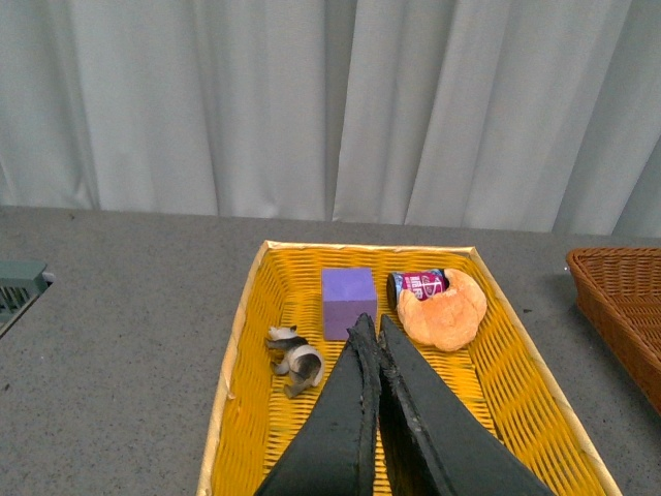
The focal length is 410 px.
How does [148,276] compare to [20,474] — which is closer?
[20,474]

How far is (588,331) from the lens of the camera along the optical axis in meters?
0.506

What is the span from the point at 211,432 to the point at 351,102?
0.450 meters

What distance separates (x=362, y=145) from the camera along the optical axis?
0.609 metres

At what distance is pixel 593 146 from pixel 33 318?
823 millimetres

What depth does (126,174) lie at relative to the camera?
66.2 cm

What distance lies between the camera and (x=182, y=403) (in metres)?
0.394

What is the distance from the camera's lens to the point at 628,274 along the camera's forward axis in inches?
21.54

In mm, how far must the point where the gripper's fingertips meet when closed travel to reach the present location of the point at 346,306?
334

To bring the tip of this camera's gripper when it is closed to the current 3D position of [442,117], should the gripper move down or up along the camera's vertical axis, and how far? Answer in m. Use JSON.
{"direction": "up", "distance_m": 0.214}

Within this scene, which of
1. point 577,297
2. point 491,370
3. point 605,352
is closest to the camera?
point 491,370

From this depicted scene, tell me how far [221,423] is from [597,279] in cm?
51.2

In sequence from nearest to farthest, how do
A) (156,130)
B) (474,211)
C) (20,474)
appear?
1. (20,474)
2. (156,130)
3. (474,211)

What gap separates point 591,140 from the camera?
0.645 meters

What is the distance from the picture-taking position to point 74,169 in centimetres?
67.1

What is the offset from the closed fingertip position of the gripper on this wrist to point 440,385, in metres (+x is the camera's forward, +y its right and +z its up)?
(-0.028, 0.010, -0.005)

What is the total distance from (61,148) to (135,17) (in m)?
0.248

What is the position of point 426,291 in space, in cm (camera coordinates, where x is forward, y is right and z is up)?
(48.3, 11.2, -4.4)

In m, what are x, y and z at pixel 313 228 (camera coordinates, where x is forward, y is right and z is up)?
(0.677, -0.027, 0.042)

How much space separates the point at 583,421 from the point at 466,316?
0.147 m

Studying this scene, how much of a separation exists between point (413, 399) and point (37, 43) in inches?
28.61

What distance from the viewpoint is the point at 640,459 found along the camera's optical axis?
1.217ft

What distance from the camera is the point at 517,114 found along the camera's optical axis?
0.601 meters

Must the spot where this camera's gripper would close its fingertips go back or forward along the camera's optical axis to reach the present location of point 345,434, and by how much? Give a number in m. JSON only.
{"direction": "back", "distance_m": 0.039}

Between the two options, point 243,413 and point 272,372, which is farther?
point 272,372

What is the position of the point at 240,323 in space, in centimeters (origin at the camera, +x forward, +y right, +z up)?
(39.1, -8.5, -6.6)

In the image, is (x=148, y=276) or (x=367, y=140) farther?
(x=367, y=140)
